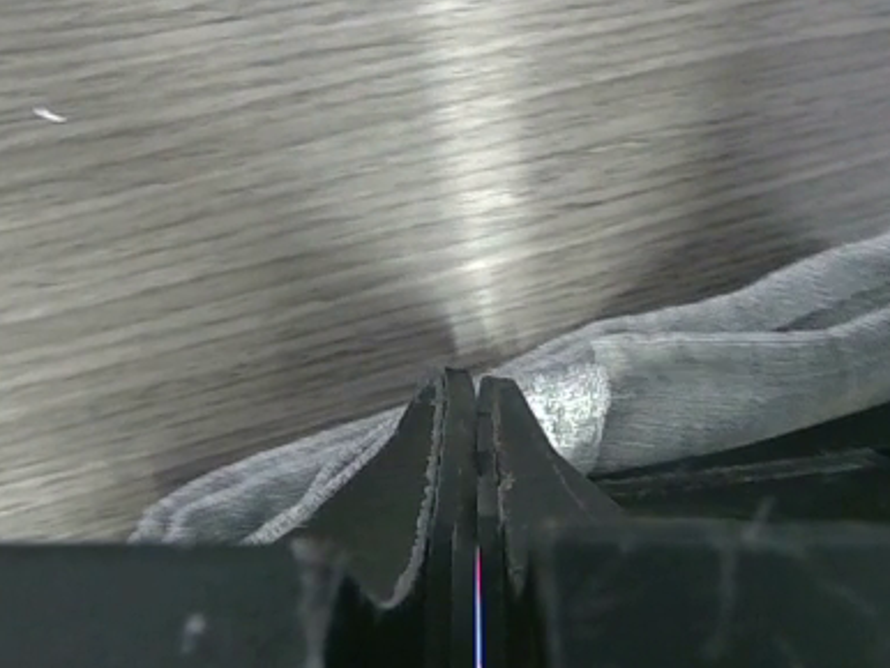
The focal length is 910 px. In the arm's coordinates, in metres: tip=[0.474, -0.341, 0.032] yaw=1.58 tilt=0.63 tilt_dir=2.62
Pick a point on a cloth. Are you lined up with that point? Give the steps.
Cloth: pixel (863, 323)
Going straight down, the gripper lands at: (451, 361)
Error right in the picture ≈ 0.069 m
Error up in the picture ≈ 0.006 m
Picture right, in the arm's axes = (cos(yaw), sin(yaw)) = (cos(1.58), sin(1.58)) = (-0.009, 1.000)
Picture up, in the arm's axes = (-sin(yaw), cos(yaw)) = (-1.000, -0.009)
Move = error right * picture right + error up * picture up = 0.069 * (-0.009, 1.000) + 0.006 * (-1.000, -0.009) = (-0.007, 0.069) m
New position = tip + move = (0.474, -0.341) + (-0.007, 0.069) = (0.467, -0.272) m
Distance to move = sqrt((-0.007)^2 + 0.069^2) = 0.069 m
Lined up (within 0.02 m)? 0.069 >= 0.02, so no
